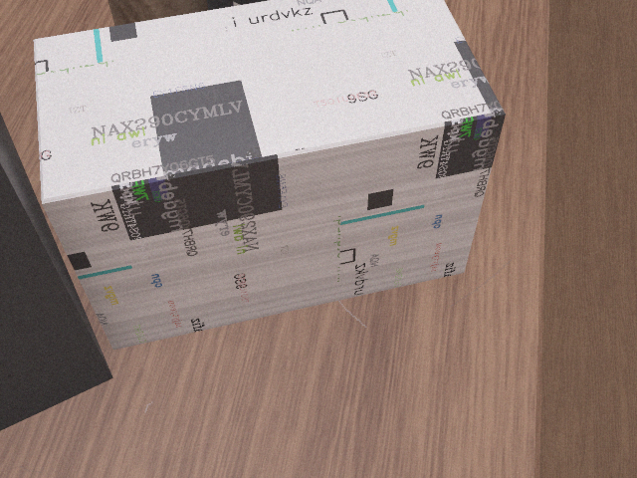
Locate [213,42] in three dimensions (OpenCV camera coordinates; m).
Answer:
(-0.031, -0.058, 0.228)

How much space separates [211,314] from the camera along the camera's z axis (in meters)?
0.256

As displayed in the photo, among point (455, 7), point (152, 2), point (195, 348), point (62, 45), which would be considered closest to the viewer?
point (62, 45)

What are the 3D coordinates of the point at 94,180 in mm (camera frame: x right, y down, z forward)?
(-57, -15, 197)

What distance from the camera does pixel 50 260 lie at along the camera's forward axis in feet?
0.646

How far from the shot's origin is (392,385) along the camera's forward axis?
0.251 meters

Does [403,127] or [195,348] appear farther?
[195,348]

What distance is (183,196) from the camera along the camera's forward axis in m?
0.205

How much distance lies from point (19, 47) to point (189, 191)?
19.2 centimetres

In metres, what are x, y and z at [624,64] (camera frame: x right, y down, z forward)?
(0.586, -0.334, 1.476)

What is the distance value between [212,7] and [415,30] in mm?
85

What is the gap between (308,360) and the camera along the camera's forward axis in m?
0.257

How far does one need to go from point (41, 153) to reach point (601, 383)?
1035 mm

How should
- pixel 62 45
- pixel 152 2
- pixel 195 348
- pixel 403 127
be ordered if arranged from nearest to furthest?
pixel 403 127 → pixel 62 45 → pixel 195 348 → pixel 152 2

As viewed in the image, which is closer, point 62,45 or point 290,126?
point 290,126

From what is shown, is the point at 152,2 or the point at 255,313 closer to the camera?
the point at 255,313

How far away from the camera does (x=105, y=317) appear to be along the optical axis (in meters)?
0.242

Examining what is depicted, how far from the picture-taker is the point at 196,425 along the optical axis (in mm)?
244

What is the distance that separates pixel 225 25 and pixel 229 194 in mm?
57

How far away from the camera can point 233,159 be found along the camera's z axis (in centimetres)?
20.1

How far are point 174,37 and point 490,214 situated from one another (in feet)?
0.440

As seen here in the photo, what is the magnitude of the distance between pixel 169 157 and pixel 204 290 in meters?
0.056

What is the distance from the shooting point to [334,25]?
9.11 inches
